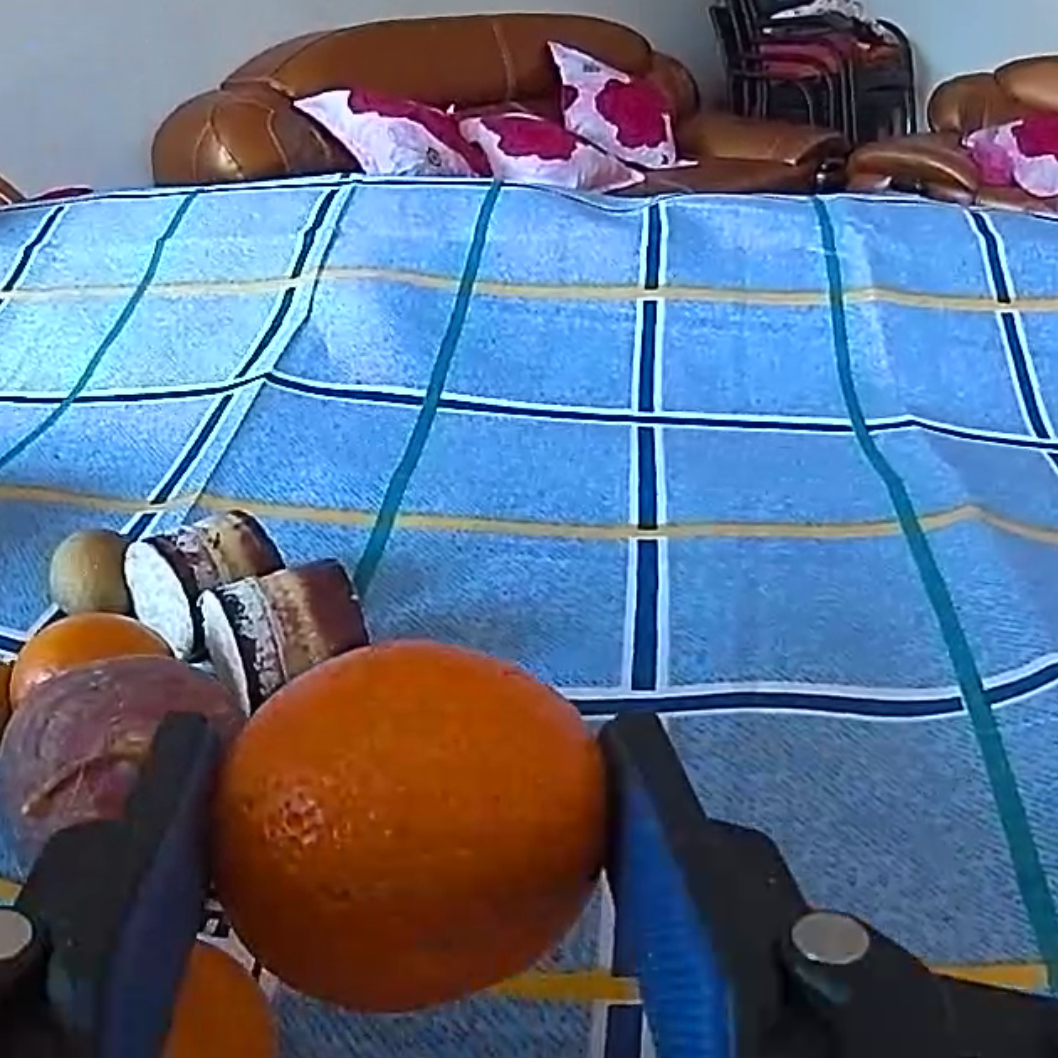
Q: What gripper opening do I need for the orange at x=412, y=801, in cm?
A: 4.0 cm
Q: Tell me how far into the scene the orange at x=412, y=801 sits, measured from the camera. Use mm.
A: 98 mm
